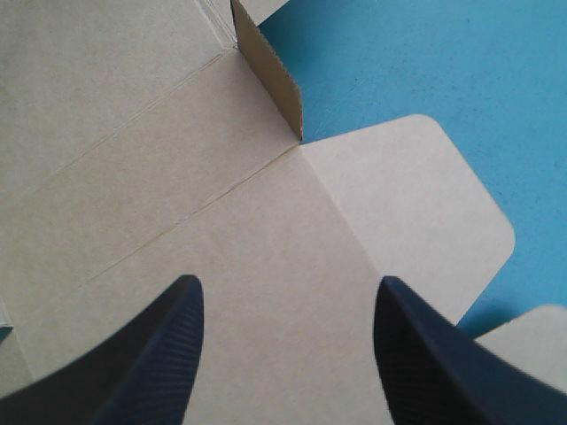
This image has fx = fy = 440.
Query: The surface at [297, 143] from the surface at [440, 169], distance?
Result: 12.5 cm.
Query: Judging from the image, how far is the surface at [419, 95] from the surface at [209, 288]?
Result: 24.9 cm.
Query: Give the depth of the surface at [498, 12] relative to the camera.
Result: 40.7 cm.
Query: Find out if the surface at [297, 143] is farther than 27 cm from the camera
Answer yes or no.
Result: Yes.
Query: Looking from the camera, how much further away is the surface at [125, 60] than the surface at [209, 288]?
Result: 5.6 cm.
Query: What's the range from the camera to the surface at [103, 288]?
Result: 36.7 cm.
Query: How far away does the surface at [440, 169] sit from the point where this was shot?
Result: 37.6 cm.
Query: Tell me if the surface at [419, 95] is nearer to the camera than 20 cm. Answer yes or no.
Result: No.
